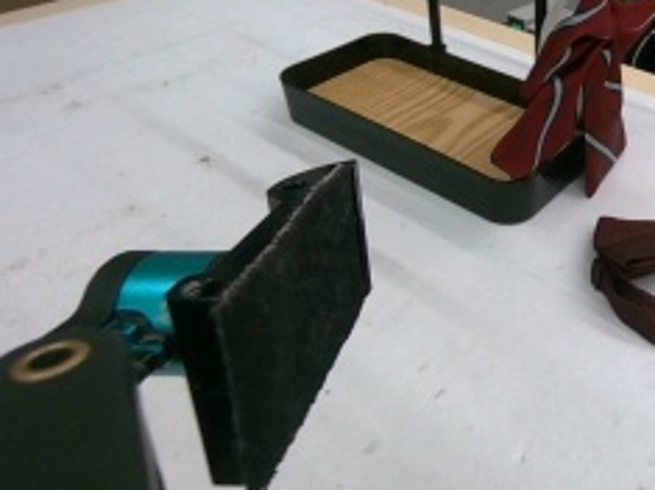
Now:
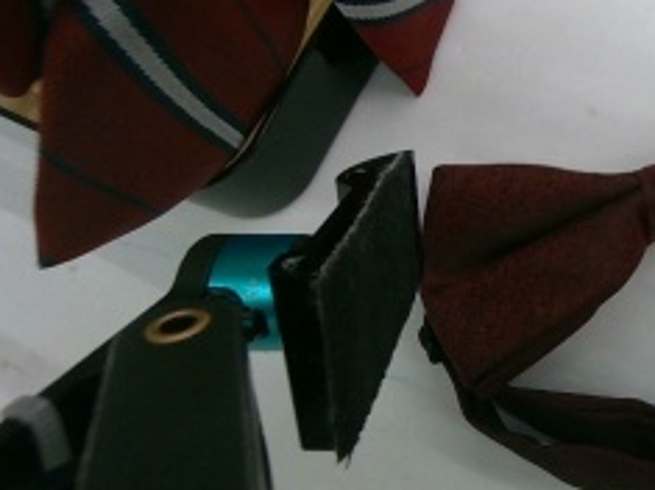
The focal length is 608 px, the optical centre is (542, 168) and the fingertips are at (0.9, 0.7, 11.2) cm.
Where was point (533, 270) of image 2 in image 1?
[649, 244]
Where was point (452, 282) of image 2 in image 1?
[612, 244]
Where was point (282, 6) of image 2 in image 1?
[573, 122]
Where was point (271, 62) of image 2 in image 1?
[558, 144]
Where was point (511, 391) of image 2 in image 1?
[629, 283]
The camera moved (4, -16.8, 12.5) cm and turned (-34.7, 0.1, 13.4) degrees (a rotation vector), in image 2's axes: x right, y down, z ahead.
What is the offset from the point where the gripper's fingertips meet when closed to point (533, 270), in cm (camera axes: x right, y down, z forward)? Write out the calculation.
In image 1: (649, 244)
Lens distortion: small
Corrected for the turn = (649, 244) rotated by (34.7, -0.1, -13.4) degrees = (631, -179)
Disparity in y = -179 - 270 = -449 px
Pixels from centre = -179 - 168 = -347 px
Depth = (focal length × move down - pixels from centre × move ahead) / disparity = (608 × (-16.8) - (-347) × 12.5) / (-449) = (-10214.4 - (-4337.5)) / (-449) = -5876.9 / (-449) = 13.1 cm
Right of the camera = (x - centre x) × depth / focal length = (533 - 542) × 13.1 / 608 = -0.2 cm
Down from the camera = (y - centre y) × depth / focal length = (270 - 168) × 13.1 / 608 = 2.2 cm
From the fingertips = (right, down, depth) - fingertips = (-0.2, 2.2, 13.1) - (0.9, 0.7, 11.2) = (-1.1, 1.5, 1.9) cm
Is that point where the fingertips would close? no
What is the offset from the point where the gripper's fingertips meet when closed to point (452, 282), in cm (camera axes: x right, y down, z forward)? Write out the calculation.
In image 1: (612, 244)
Lens distortion: small
Corrected for the turn = (612, 244) rotated by (34.7, -0.1, -13.4) degrees = (590, -168)
Disparity in y = -168 - 282 = -450 px
Pixels from centre = -168 - 168 = -336 px
Depth = (focal length × move down - pixels from centre × move ahead) / disparity = (608 × (-16.8) - (-336) × 12.5) / (-450) = (-10214.4 - (-4200)) / (-450) = -6014.4 / (-450) = 13.4 cm
Right of the camera = (x - centre x) × depth / focal length = (452 - 542) × 13.4 / 608 = -2.0 cm
Down from the camera = (y - centre y) × depth / focal length = (282 - 168) × 13.4 / 608 = 2.5 cm
From the fingertips = (right, down, depth) - fingertips = (-2.0, 2.5, 13.4) - (0.9, 0.7, 11.2) = (-2.9, 1.8, 2.2) cm
Is that point where the fingertips would close? no
